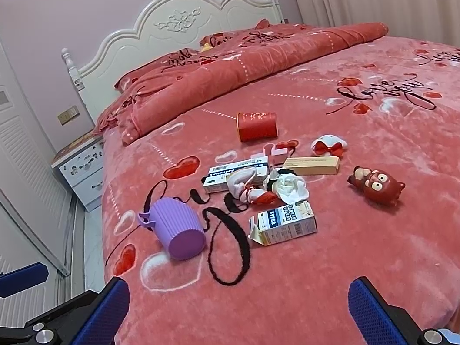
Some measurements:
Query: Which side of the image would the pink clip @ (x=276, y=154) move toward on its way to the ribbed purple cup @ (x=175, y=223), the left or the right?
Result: Left
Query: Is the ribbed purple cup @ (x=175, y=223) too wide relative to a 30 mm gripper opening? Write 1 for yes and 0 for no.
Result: 1
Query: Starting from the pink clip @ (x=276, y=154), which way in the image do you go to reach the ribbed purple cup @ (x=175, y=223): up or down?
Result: Down
